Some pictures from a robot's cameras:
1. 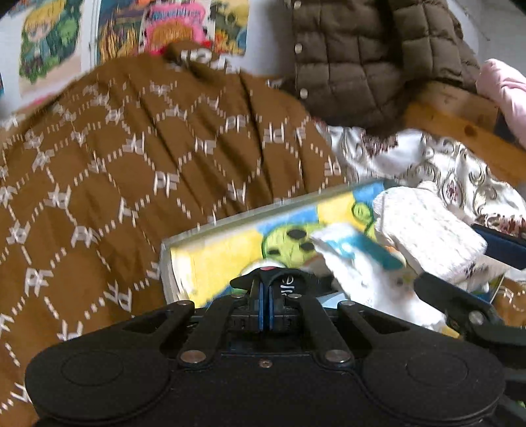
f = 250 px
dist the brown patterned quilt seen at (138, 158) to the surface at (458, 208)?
50.9 cm.

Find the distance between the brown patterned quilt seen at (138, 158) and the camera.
27.6 cm.

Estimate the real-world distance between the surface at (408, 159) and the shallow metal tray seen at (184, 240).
41.7 cm.

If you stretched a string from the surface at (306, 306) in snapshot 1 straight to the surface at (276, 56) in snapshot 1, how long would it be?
95.5 cm.

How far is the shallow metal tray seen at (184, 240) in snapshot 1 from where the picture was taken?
26.7 cm.

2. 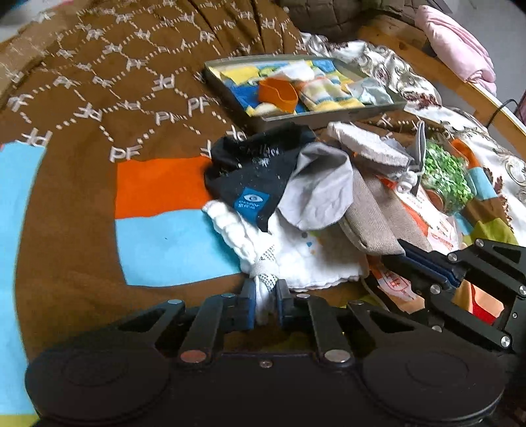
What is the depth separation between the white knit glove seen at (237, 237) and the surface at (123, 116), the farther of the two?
6.0 cm.

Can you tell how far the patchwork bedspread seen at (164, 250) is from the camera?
16.6 cm.

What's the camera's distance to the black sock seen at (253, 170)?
19.9 cm.

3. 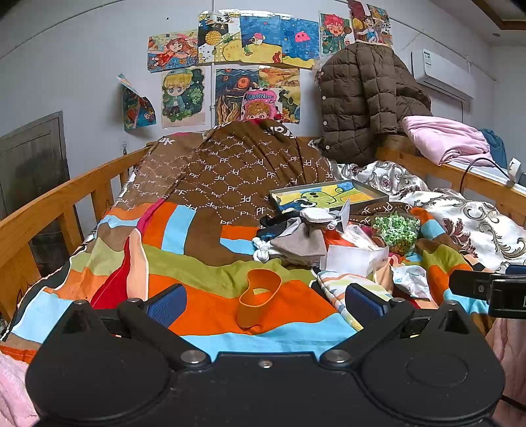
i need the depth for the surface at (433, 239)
50.4 cm.

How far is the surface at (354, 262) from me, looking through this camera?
43.7 cm.

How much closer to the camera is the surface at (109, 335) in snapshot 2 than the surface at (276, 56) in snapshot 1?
70.6 cm.

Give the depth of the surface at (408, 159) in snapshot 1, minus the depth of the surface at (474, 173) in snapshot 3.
-15.2 cm.

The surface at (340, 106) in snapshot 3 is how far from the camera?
109.0 cm.

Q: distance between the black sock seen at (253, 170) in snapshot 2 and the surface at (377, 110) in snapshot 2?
31.5 cm.

